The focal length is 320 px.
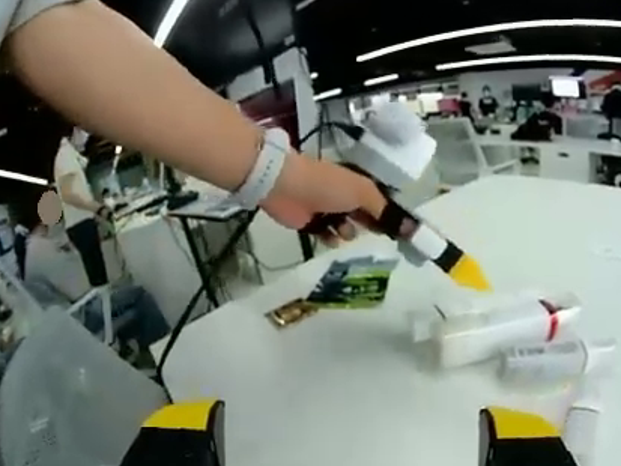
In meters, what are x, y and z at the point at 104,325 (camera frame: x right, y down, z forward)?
(-0.883, 0.357, 1.098)

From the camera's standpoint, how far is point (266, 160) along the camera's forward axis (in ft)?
0.78

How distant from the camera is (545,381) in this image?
0.20 metres

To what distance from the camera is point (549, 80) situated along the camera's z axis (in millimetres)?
3439

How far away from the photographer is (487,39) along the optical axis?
13.546 ft

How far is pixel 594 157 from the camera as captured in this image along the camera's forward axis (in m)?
1.56

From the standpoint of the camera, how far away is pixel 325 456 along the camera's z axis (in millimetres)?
203

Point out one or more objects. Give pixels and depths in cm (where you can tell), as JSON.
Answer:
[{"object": "gold sachet", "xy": [292, 316], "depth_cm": 41.5}, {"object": "green packet", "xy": [355, 281], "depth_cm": 46.4}, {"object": "grey chair", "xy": [48, 399]}]

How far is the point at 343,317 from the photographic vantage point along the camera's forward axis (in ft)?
1.27

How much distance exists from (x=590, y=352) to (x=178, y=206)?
868mm

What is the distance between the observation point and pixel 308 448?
0.698ft

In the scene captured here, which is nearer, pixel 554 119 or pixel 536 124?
pixel 536 124

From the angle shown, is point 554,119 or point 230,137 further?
point 554,119

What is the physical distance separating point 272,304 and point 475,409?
323mm

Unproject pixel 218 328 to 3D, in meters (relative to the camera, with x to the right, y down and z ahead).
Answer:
(-0.134, 0.133, 0.429)

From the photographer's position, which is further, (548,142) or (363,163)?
(548,142)

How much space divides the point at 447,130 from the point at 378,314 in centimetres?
176.2

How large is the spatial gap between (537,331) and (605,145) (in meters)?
2.69
